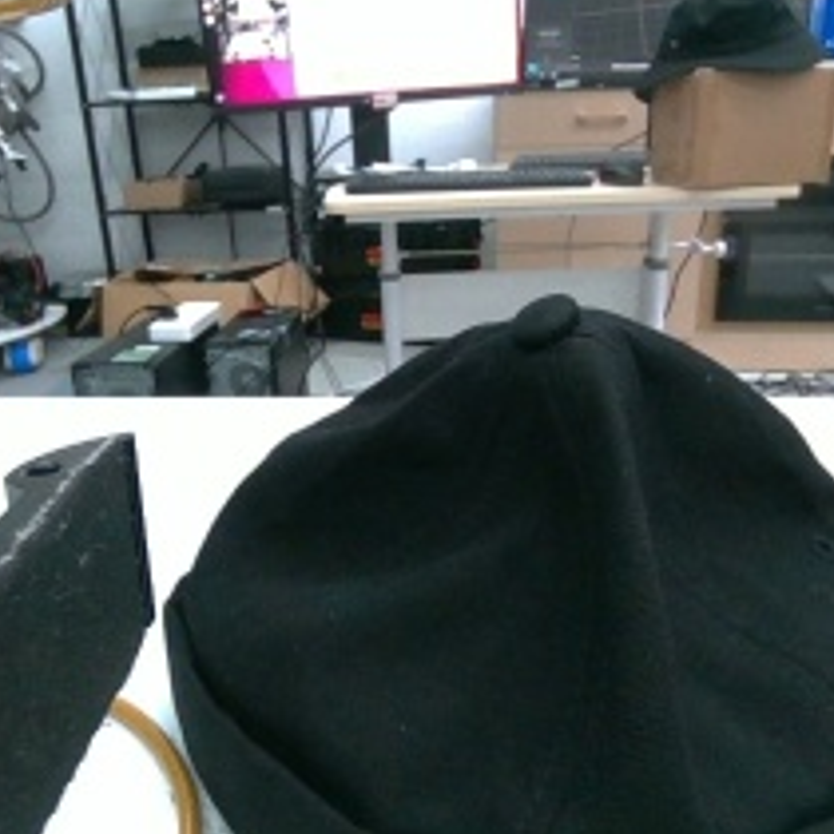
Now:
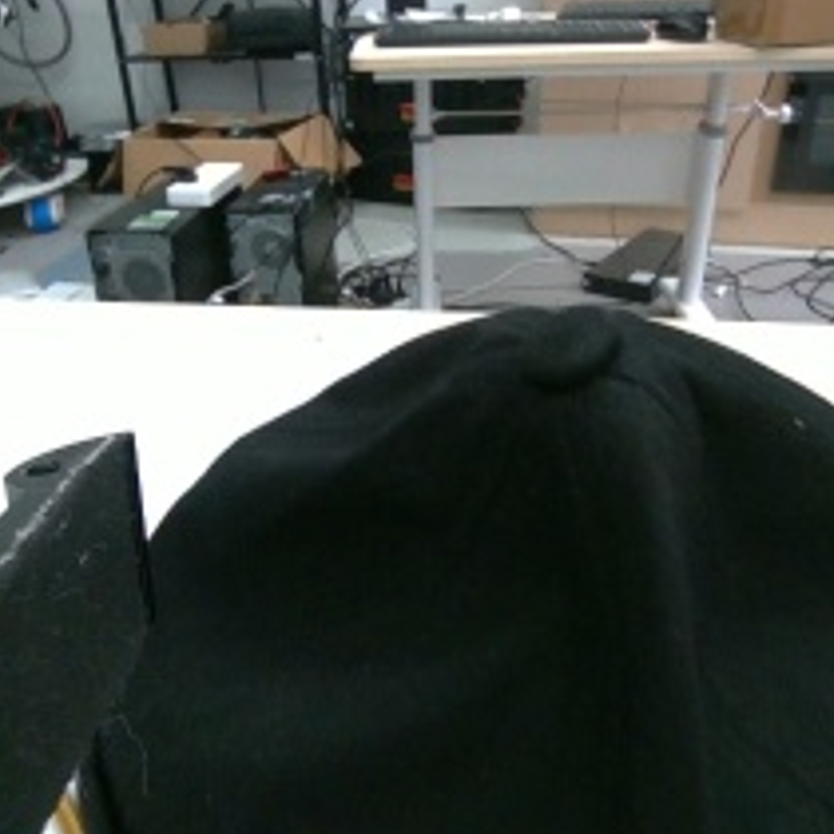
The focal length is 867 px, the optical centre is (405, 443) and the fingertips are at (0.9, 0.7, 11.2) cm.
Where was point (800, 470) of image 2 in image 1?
[713, 410]
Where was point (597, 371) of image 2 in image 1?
[565, 331]
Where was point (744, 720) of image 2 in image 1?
[688, 584]
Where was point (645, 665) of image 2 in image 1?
[610, 521]
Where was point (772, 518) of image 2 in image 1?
[696, 443]
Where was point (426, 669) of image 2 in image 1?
[449, 560]
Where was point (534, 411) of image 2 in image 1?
[521, 366]
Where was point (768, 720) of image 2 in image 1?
[704, 582]
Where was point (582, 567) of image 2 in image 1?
[562, 464]
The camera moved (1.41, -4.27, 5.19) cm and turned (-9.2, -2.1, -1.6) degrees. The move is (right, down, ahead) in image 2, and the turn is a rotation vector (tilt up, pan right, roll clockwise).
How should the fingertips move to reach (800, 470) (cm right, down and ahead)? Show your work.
Match in image 1: (713, 410)
Lens distortion: small
With the camera's turn undone = (713, 410) rotated by (9.2, 2.1, 1.6) degrees = (758, 276)
Shift in y = 276 - 470 = -194 px
Pixels from centre = 276 - 443 = -167 px
Depth = (focal length * move down - pixels from centre * move ahead) / shift = (867 * (-4.27) - (-167) * 5.19) / (-194) = (-3702.09 - (-866.73)) / (-194) = -2835.36 / (-194) = 14.6 cm
Right of the camera = (x - centre x) * depth / focal length = (800 - 405) * 14.6 / 867 = 6.7 cm
Down from the camera = (y - centre y) * depth / focal length = (470 - 443) * 14.6 / 867 = 0.5 cm
From the fingertips = (right, down, depth) - fingertips = (6.7, 0.5, 14.6) - (0.9, 0.7, 11.2) = (5.8, -0.2, 3.4) cm
If I closed now, would that point be between the fingertips? no
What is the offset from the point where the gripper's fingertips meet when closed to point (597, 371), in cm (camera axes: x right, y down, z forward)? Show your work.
Match in image 1: (565, 331)
Lens distortion: small
With the camera's turn undone = (565, 331) rotated by (9.2, 2.1, 1.6) degrees = (609, 189)
Shift in y = 189 - 371 = -182 px
Pixels from centre = 189 - 443 = -254 px
Depth = (focal length * move down - pixels from centre * move ahead) / shift = (867 * (-4.27) - (-254) * 5.19) / (-182) = (-3702.09 - (-1318.26)) / (-182) = -2383.83 / (-182) = 13.1 cm
Right of the camera = (x - centre x) * depth / focal length = (597 - 405) * 13.1 / 867 = 2.9 cm
Down from the camera = (y - centre y) * depth / focal length = (371 - 443) * 13.1 / 867 = -1.1 cm
From the fingertips = (right, down, depth) - fingertips = (2.9, -1.1, 13.1) - (0.9, 0.7, 11.2) = (2.0, -1.8, 1.9) cm
If I closed now, would that point be between the fingertips? no
